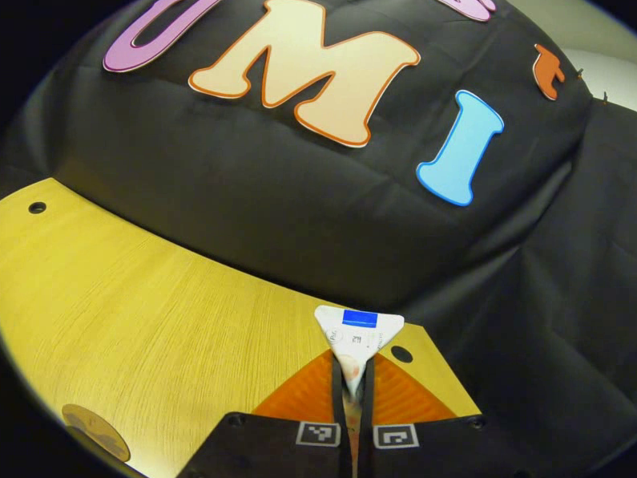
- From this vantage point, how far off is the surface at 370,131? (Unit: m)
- 0.432 metres.
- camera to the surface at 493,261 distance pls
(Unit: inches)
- 25.1 inches.
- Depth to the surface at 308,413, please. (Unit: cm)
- 7.5 centimetres.
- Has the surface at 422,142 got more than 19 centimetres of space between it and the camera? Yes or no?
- Yes.
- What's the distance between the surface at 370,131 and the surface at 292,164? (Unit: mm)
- 160 millimetres.
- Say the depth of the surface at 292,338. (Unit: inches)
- 17.0 inches.
